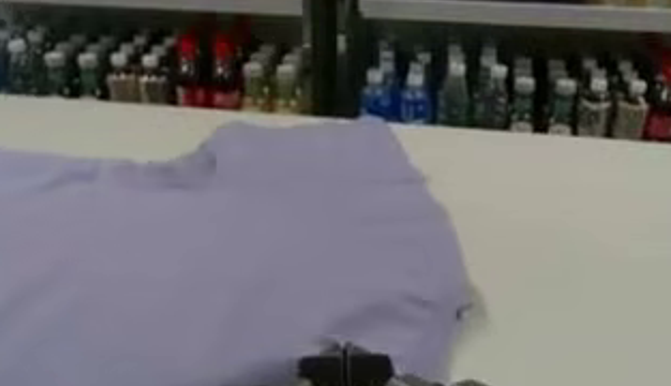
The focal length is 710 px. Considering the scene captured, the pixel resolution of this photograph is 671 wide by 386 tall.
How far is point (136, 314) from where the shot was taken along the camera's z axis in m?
0.395

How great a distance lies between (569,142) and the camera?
60.9 cm

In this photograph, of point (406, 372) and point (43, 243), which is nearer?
point (406, 372)

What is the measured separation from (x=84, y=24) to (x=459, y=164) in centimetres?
140.2

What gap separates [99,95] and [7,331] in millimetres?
1262

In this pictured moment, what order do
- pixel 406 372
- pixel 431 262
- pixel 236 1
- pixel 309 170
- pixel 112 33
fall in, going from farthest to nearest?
pixel 112 33 > pixel 236 1 > pixel 309 170 > pixel 431 262 > pixel 406 372

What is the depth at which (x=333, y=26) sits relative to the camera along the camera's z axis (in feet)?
4.365

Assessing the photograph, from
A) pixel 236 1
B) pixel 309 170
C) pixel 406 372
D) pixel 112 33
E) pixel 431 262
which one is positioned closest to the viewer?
pixel 406 372

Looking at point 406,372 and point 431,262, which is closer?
point 406,372

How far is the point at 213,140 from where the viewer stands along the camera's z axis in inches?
23.30

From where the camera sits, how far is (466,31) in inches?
63.32

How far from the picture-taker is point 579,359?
36.3 centimetres

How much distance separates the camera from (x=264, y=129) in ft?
2.040

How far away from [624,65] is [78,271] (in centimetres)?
133.0

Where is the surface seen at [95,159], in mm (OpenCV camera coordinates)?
(-188, -25, 570)

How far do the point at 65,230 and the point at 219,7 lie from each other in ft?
3.345

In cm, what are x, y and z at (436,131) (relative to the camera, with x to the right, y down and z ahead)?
(8.9, -5.3, 63.0)

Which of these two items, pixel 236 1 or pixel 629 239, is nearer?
pixel 629 239

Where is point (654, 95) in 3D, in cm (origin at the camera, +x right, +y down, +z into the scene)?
(62.5, -19.0, 138.5)

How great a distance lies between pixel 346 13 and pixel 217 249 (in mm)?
963

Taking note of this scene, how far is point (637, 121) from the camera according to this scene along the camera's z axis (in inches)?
54.96

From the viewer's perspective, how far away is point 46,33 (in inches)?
65.03

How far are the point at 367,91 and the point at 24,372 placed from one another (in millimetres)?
1167
